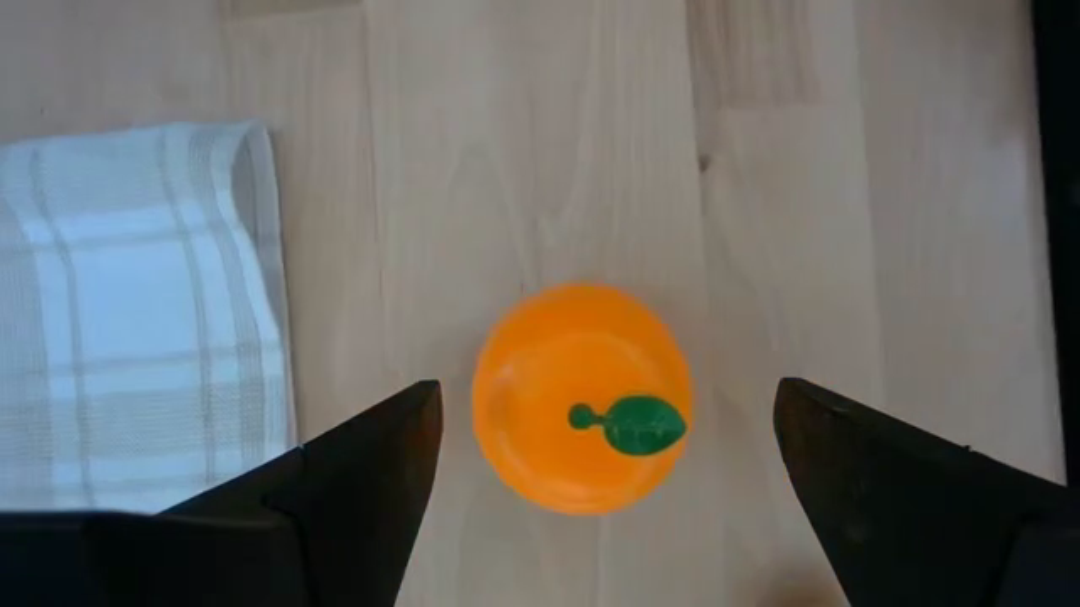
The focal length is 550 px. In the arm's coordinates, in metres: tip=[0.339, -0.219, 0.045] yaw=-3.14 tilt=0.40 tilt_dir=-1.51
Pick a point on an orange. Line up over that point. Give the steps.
Orange: pixel (581, 397)
Going straight down, the gripper lands at: (595, 404)
Offset right in the picture ≈ -0.003 m
Offset up in the picture ≈ 0.001 m
Picture right, in the arm's axes = (cos(yaw), sin(yaw)) = (cos(-3.14), sin(-3.14)) = (-1.000, -0.002)
Picture up, in the arm's axes = (-sin(yaw), cos(yaw)) = (0.002, -1.000)
Move = offset right × picture right + offset up × picture up = -0.003 × (-1.000, -0.002) + 0.001 × (0.002, -1.000) = (0.003, -0.001) m
Target = tip + move = (0.339, -0.219) + (0.003, -0.001) = (0.342, -0.220) m
Length of the move = √(0.003² + (-0.001)²) = 0.003 m
Already lined up (within 0.02 m)? 0.003 < 0.02, so yes
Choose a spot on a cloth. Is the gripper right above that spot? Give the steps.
Cloth: pixel (137, 312)
Going straight down, the gripper lands at: (595, 404)
Offset right in the picture ≈ -0.127 m
Offset up in the picture ≈ 0.020 m
Picture right, in the arm's axes = (cos(yaw), sin(yaw)) = (cos(-3.14), sin(-3.14)) = (-1.000, -0.002)
Picture up, in the arm's axes = (-sin(yaw), cos(yaw)) = (0.002, -1.000)
Move = offset right × picture right + offset up × picture up = -0.127 × (-1.000, -0.002) + 0.020 × (0.002, -1.000) = (0.127, -0.020) m
Target = tip + move = (0.339, -0.219) + (0.127, -0.020) = (0.466, -0.239) m
Length of the move = √(0.127² + (-0.020)²) = 0.129 m
Lined up (within 0.02 m)? 0.129 ≥ 0.02, so no
